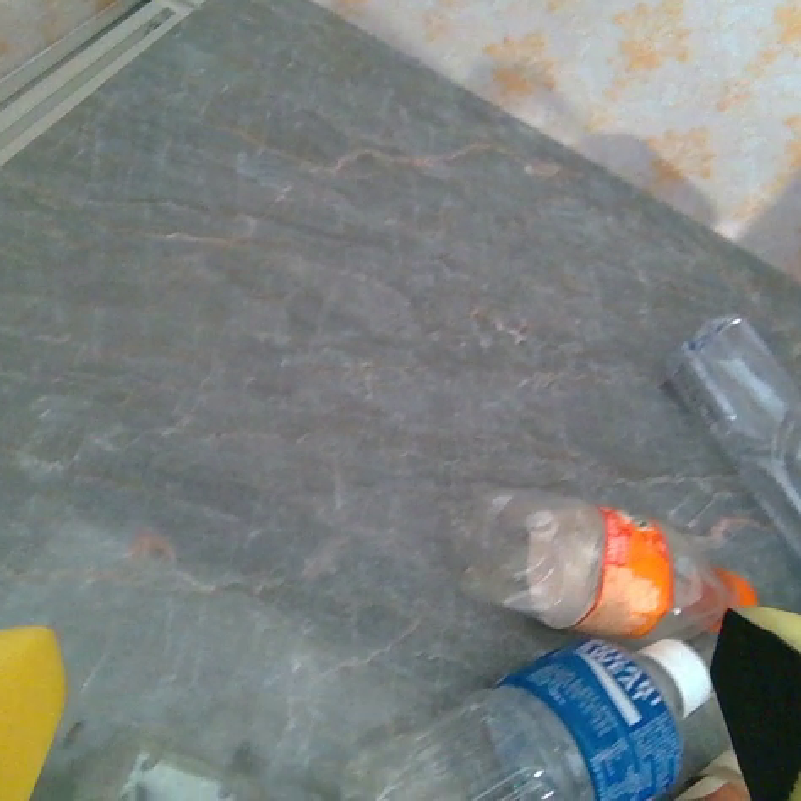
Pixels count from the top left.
**For someone looking through this camera's viewfinder, is the orange-labelled bottle near <588, 565> on their right or left?**
right

**If you push the orange-labelled bottle near <588, 565> sideways from its right side, as seen from the camera, does it move away from the gripper or toward the gripper?**
toward the gripper

